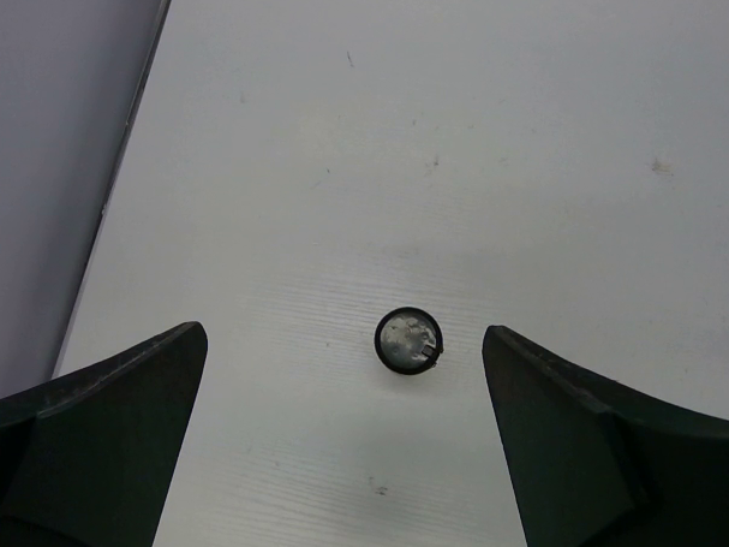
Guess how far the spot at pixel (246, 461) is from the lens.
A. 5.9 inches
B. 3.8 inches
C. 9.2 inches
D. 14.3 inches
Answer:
D.
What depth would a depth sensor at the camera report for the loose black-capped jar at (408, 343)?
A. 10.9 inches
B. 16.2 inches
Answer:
A.
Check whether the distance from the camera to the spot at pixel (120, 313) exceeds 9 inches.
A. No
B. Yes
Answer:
B.
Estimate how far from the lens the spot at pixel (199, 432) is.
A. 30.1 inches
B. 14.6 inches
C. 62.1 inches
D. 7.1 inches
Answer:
B.
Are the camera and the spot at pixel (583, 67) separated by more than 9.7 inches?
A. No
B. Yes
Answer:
B.
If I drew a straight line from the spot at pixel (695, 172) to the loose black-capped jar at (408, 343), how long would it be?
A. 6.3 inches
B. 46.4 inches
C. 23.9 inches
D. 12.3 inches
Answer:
D.
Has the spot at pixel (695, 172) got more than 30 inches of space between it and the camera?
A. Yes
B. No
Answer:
B.
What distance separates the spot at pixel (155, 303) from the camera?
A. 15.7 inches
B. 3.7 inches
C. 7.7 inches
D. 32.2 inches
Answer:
A.
